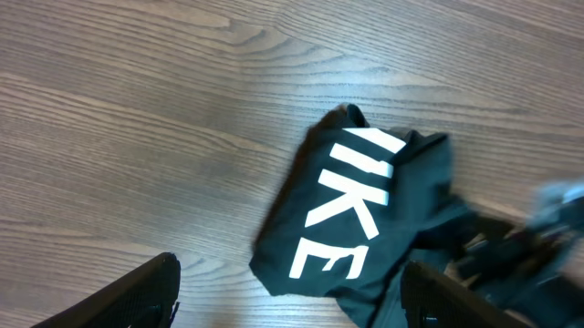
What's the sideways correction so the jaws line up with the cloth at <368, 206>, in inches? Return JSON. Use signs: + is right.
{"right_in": 3.3}
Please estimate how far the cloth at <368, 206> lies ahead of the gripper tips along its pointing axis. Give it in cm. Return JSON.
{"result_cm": 20.6}
